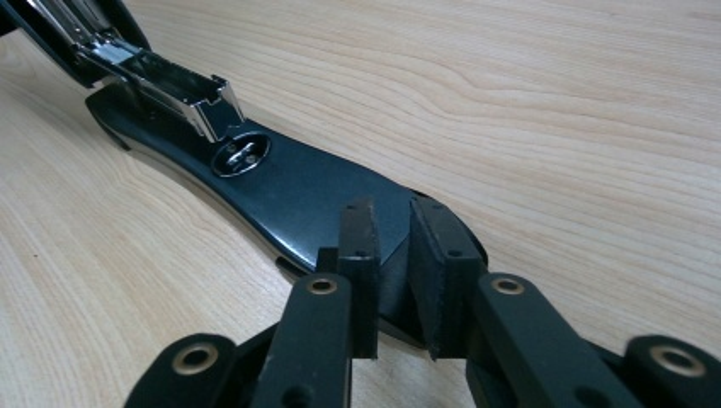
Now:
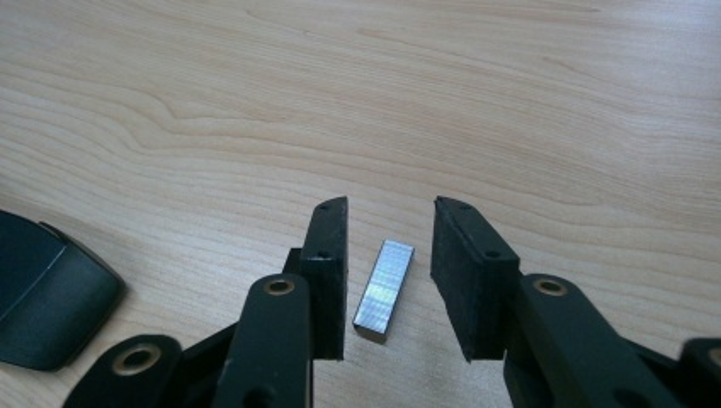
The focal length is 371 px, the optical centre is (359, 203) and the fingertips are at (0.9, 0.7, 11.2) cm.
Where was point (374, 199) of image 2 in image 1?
out of view
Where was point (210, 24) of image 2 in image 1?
[484, 4]
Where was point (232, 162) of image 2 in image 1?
[570, 138]
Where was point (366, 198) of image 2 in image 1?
out of view
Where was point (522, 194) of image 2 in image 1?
out of view
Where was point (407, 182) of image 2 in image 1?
out of view
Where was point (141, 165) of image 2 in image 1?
[451, 130]
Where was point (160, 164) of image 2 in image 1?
[474, 131]
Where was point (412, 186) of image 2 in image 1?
out of view
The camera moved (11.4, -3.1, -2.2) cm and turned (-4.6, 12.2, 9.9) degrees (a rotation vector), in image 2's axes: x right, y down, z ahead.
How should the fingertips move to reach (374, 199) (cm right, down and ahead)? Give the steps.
In image 1: out of view, so can't triangulate
Depth by eye: about 17.0 cm
Right of the camera = (x - centre x) * depth / focal length = (374 - 359) * 17.0 / 371 = 0.7 cm
Down from the camera = (y - centre y) * depth / focal length = (199 - 203) * 17.0 / 371 = -0.2 cm
From the fingertips = (right, down, depth) - fingertips = (0.7, -0.2, 17.0) - (0.9, 0.7, 11.2) = (-0.2, -0.9, 5.8) cm
Would closing now pinch that exact spot? no
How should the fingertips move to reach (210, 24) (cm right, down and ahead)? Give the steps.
In image 1: (484, 4)
Lens distortion: small
Corrected for the turn = (484, 4) rotated by (4.6, -12.2, -9.9) degrees = (367, -40)
Parallax in x = 367 - 210 = 157 px
Pixels from centre = 367 - 359 = 8 px
Depth = (focal length * move right - pixels from centre * move ahead) / parallax = (371 * 11.4 - 8 * (-2.2)) / 157 = (4229.4 - (-17.6)) / 157 = 4247 / 157 = 27.1 cm
Right of the camera: about -11.1 cm
Down from the camera: about -13.2 cm
From the fingertips = (right, down, depth) - fingertips = (-11.1, -13.2, 27.1) - (0.9, 0.7, 11.2) = (-12.0, -13.9, 15.9) cm
Would closing now pinch that exact spot? no
